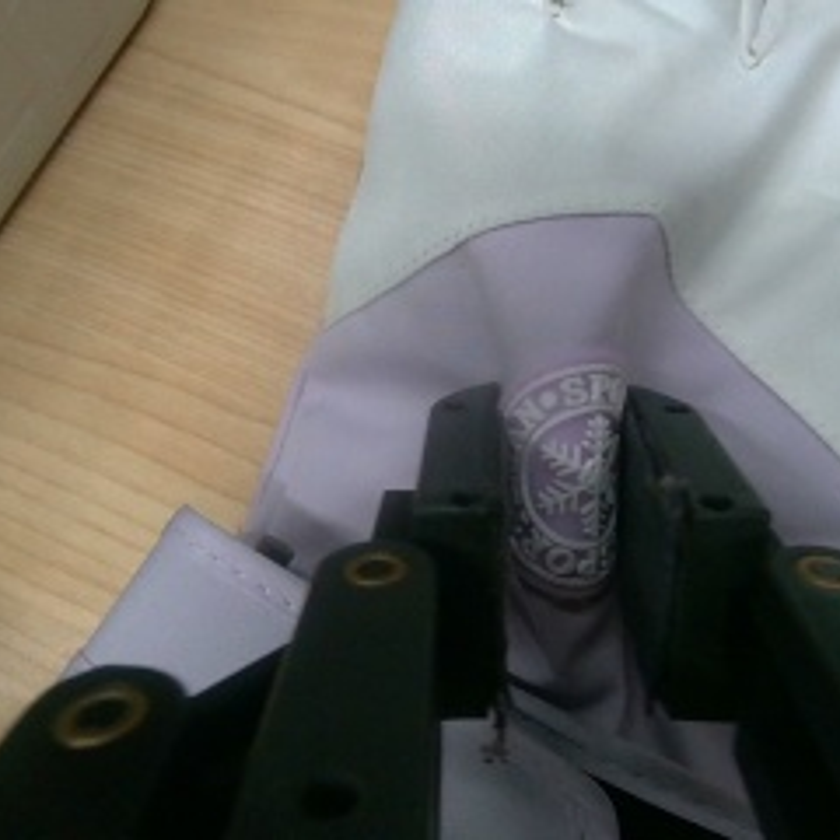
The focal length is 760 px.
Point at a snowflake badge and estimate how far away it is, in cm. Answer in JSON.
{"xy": [561, 414], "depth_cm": 9.7}
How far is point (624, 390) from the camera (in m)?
0.103
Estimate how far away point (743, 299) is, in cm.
10.7
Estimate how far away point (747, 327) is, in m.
0.106
